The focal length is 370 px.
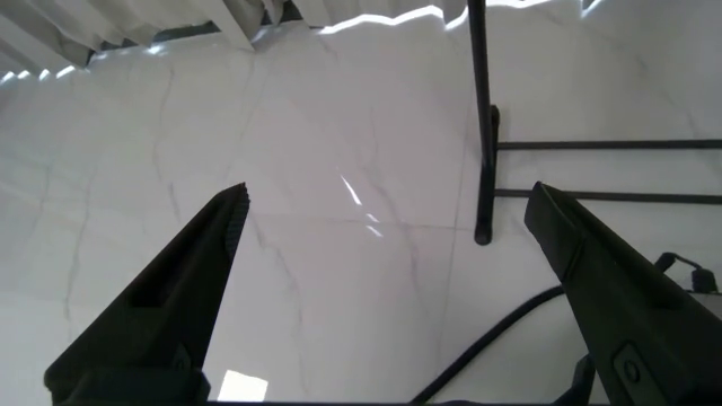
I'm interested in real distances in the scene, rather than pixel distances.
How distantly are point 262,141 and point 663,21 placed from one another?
1263 millimetres

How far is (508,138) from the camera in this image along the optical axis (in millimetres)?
1008

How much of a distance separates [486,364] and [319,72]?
3.613 ft

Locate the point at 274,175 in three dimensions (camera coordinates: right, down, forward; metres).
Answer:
(-0.274, -0.104, 1.212)

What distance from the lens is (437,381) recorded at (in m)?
0.80

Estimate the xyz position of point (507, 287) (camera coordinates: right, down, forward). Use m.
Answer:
(0.346, 0.185, 0.843)

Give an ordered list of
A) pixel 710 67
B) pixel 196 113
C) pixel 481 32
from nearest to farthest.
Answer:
1. pixel 481 32
2. pixel 710 67
3. pixel 196 113

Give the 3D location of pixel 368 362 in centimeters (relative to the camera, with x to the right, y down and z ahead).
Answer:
(2.6, 36.9, 86.5)

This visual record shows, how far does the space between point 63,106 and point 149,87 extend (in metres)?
0.57

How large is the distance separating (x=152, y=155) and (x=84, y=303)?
591mm

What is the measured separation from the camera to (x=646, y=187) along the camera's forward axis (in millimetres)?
837

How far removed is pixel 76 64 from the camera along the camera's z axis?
194.1 cm

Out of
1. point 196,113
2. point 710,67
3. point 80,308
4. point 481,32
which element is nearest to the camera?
point 481,32

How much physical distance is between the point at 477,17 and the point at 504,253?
539 millimetres

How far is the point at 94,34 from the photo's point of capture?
5.960 ft

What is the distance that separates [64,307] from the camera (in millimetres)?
1243

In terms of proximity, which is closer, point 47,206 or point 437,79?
point 437,79

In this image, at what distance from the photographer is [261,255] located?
1.09 meters

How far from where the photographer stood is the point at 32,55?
75.42 inches

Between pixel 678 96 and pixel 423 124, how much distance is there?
0.64m

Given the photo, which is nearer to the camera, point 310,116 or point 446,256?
point 446,256

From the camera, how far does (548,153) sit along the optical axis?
0.95m

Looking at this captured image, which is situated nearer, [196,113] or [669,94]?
[669,94]
